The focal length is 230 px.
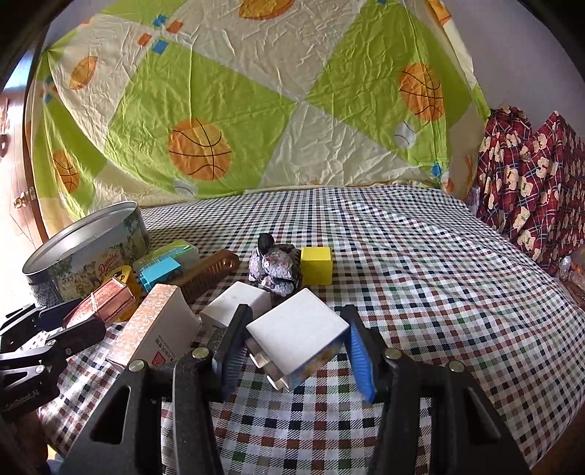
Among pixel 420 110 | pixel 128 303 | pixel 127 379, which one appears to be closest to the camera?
pixel 127 379

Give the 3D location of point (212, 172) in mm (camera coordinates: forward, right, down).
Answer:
(480, -194, -186)

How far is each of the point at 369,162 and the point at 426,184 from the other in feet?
0.543

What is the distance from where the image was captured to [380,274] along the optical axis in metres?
0.220

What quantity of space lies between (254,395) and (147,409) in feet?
0.270

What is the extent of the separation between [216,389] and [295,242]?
240mm

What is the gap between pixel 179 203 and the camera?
523 mm

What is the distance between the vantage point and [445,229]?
29.2cm

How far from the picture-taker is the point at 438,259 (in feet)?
0.758

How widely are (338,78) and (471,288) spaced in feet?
1.560

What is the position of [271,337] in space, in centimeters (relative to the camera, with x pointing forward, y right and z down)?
(9.4, -1.0, 3.8)

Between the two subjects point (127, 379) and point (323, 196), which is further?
point (323, 196)

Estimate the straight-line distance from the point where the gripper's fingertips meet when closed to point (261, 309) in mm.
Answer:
50

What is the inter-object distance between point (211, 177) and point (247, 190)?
0.306 ft

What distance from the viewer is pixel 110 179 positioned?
1.518ft

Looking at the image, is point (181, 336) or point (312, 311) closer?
point (312, 311)

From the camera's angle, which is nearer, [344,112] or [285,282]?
[285,282]

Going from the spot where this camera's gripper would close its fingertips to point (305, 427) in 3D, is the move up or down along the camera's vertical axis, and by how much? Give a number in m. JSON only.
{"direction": "down", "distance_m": 0.061}

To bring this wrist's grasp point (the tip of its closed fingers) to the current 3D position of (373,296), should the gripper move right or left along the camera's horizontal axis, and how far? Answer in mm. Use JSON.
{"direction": "right", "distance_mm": 70}

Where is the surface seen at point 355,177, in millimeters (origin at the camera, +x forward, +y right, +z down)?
(498, 142, -176)

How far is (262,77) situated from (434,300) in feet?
1.666

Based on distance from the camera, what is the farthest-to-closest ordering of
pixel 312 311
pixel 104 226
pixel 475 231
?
1. pixel 104 226
2. pixel 475 231
3. pixel 312 311

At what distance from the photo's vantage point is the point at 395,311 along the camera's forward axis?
172 millimetres

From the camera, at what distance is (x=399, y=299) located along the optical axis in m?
0.183

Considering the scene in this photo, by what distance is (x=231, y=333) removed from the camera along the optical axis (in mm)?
90

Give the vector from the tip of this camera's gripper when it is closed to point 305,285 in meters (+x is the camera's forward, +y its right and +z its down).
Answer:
(0.082, 0.009, -0.004)

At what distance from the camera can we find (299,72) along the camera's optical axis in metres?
0.373
